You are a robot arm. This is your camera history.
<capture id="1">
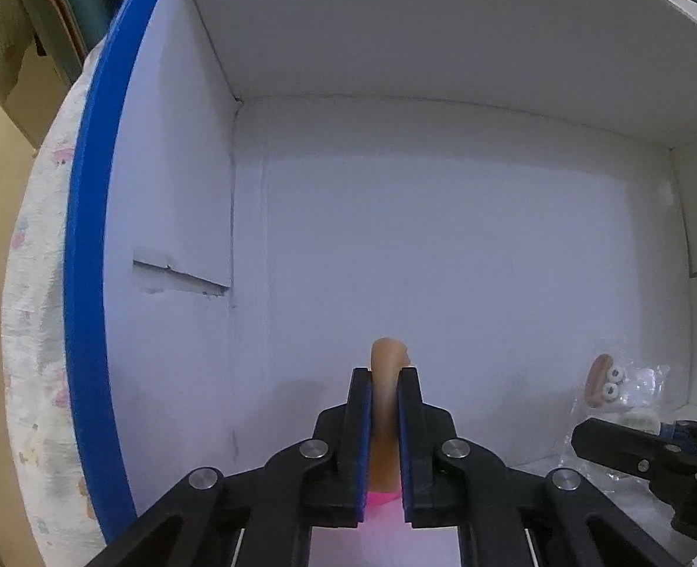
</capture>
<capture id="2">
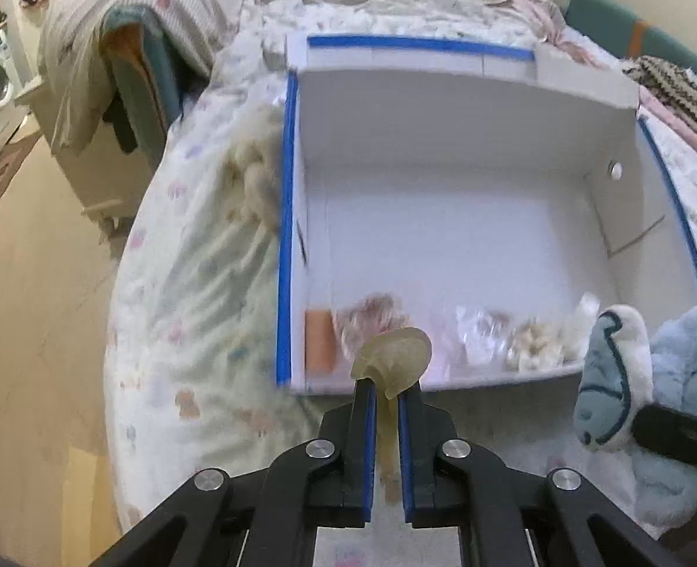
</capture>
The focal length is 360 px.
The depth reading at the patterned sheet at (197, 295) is 0.318 meters.
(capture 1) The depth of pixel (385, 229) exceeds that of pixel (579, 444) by 0.058 meters.
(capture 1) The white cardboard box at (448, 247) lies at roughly 0.180 meters from the camera.
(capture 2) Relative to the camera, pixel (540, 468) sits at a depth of 0.232 meters.
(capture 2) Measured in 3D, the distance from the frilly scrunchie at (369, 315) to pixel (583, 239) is 0.252 meters.
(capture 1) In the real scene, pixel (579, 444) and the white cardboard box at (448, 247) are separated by 0.117 meters, point to point.
